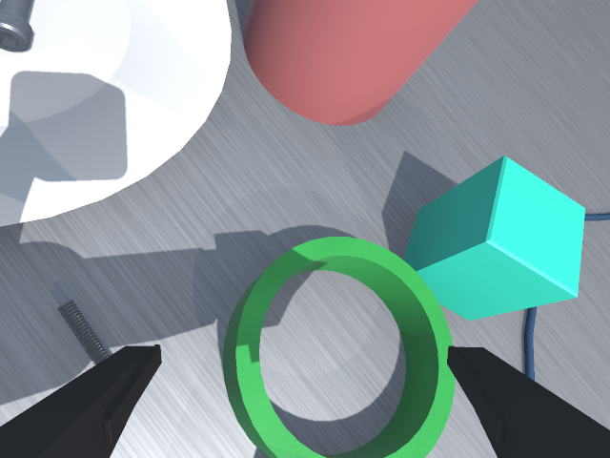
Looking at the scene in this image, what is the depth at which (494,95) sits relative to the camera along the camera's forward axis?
287 millimetres

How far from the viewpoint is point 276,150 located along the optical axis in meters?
0.21

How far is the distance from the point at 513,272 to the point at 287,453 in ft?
0.35

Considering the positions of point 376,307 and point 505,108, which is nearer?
point 376,307

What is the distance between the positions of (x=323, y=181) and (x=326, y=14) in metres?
0.08

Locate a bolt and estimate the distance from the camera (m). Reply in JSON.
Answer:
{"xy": [83, 331], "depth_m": 0.149}

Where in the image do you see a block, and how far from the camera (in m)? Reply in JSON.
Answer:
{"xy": [498, 243], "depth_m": 0.157}

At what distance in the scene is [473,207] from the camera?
0.583ft

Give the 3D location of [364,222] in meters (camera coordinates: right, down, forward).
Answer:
(0.030, -0.003, 0.215)

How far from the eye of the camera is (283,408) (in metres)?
0.17

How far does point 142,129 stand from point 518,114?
0.795 feet

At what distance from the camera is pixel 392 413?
0.611 ft

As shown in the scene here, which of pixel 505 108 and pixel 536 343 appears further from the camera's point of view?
pixel 505 108

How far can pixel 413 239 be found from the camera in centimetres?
21.6

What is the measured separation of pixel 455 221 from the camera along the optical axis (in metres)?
0.18

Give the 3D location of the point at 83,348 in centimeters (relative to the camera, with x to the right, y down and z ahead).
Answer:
(-7.9, 4.3, 15.3)

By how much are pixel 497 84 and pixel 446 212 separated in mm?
147

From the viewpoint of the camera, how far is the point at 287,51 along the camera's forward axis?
7.66 inches
